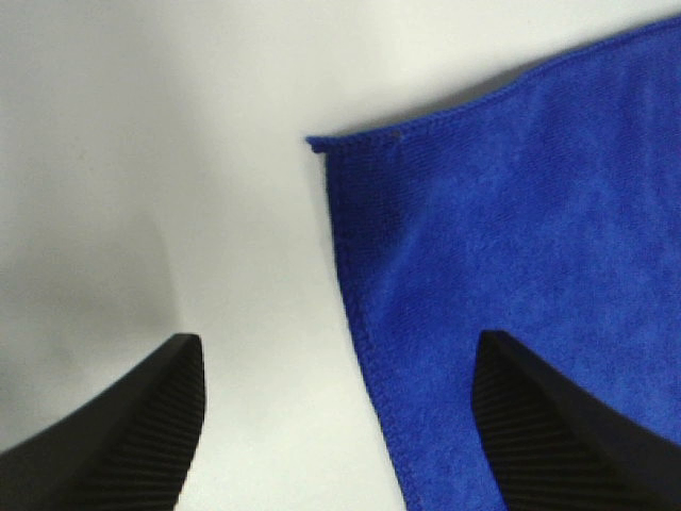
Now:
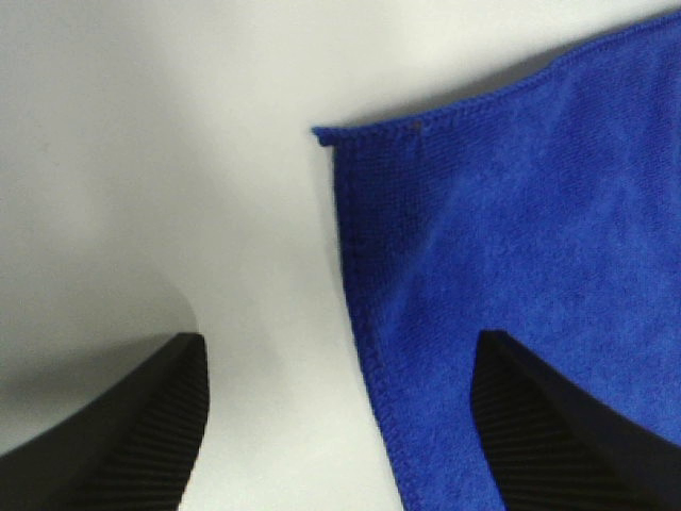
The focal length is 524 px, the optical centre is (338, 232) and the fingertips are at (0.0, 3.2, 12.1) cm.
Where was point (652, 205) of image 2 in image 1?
[627, 206]
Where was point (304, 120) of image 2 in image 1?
[299, 131]
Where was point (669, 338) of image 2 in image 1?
[652, 331]
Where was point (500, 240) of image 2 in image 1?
[480, 236]
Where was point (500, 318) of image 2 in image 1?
[483, 307]
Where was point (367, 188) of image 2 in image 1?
[354, 189]
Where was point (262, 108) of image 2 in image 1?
[263, 121]
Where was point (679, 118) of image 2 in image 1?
[649, 125]
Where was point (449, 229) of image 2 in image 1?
[431, 225]
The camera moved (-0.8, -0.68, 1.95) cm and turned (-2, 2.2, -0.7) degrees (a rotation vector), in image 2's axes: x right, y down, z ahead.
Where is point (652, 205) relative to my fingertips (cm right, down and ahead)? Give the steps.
Same point in image 1: (627, 206)
Lens distortion: small
Without the rotation = (627, 206) rotated by (2, -2.2, 0.7) degrees = (602, 192)
Disparity in x = 602 - 652 = -50 px
Pixels from centre = 602 - 338 = 264 px
Depth = (focal length * move right - pixels from centre * move ahead) / disparity = (524 * (-0.8) - 264 * 1.95) / (-50) = (-419.2 - 514.8) / (-50) = -934 / (-50) = 18.7 cm
Right of the camera = (x - centre x) * depth / focal length = (652 - 338) * 18.7 / 524 = 11.2 cm
Down from the camera = (y - centre y) * depth / focal length = (205 - 232) * 18.7 / 524 = -1.0 cm
Offset = (right, down, depth) - fingertips = (11.2, -1.0, 18.7) - (0.0, 3.2, 12.1) = (11.2, -4.2, 6.6) cm
Between the fingers? no
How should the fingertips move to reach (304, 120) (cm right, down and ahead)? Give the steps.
Same point in image 1: (299, 131)
Lens distortion: small
Without the rotation = (299, 131) rotated by (2, -2.2, 0.7) degrees = (280, 111)
Disparity in x = 280 - 304 = -24 px
Pixels from centre = 280 - 338 = -58 px
Depth = (focal length * move right - pixels from centre * move ahead) / disparity = (524 * (-0.8) - (-58) * 1.95) / (-24) = (-419.2 - (-113.1)) / (-24) = -306.1 / (-24) = 12.8 cm
Right of the camera = (x - centre x) * depth / focal length = (304 - 338) * 12.8 / 524 = -0.8 cm
Down from the camera = (y - centre y) * depth / focal length = (120 - 232) * 12.8 / 524 = -2.7 cm
Offset = (right, down, depth) - fingertips = (-0.8, -2.7, 12.8) - (0.0, 3.2, 12.1) = (-0.8, -5.9, 0.7) cm
Between the fingers? no
